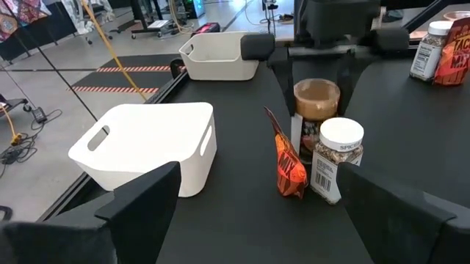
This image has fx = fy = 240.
### What's the camera depth reading for the jar at pixel [338, 147] in metres? A rough figure will do. Digits only.
0.25

### Should the jaws be shifted right to match up with the jar at pixel [338, 147]?
yes

